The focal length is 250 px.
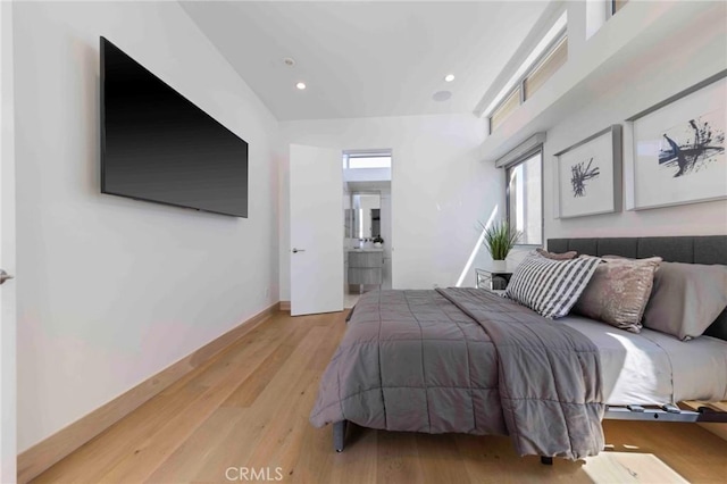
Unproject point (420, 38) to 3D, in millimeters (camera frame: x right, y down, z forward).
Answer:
(517, -1836, 2273)

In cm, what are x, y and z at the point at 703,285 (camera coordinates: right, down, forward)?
(156, 20, 116)

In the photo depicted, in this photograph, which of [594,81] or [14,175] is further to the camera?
[594,81]

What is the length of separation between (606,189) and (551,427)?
5.59 ft

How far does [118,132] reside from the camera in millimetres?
1424

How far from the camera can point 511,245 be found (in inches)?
116

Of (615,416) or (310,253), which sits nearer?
(615,416)

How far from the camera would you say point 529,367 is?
1.08m

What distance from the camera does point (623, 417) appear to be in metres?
1.10

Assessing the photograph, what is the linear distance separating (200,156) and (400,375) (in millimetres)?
2200

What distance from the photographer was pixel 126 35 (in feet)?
5.11

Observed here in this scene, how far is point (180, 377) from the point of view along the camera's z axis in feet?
6.21

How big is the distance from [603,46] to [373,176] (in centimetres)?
368

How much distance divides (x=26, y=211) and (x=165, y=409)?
50.2 inches

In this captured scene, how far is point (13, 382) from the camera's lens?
99 cm

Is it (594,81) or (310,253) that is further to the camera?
(310,253)

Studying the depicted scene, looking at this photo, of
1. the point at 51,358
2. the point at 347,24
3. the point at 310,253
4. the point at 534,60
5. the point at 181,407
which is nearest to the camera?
the point at 51,358

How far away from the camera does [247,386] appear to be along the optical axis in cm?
179

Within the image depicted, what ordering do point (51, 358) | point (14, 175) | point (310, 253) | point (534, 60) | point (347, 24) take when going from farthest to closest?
point (310, 253) → point (534, 60) → point (347, 24) → point (51, 358) → point (14, 175)

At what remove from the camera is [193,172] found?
199cm

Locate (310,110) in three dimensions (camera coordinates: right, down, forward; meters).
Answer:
(-0.74, -1.85, 3.55)

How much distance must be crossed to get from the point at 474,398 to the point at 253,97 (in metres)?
3.66

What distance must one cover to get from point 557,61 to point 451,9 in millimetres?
1112
